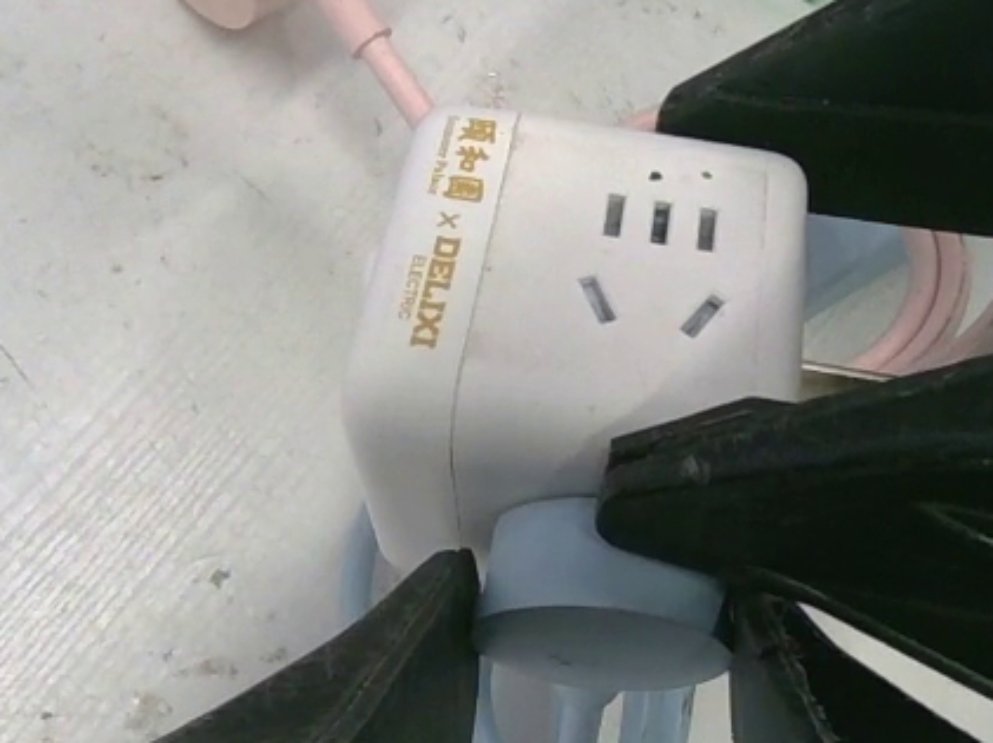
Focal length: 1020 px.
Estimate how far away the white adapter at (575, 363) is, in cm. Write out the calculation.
Physical size ≈ 7.6 cm
Edges: (505, 662), (630, 129)
Size in the image = √((630 − 505)² + (662 − 129)²) = 547 px
Depth = focal length × physical size ÷ size in the image = 1020 × 7.6 ÷ 547 = 14.2 cm
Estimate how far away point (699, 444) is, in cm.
11.3
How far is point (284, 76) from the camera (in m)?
0.256
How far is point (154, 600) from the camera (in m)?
0.231
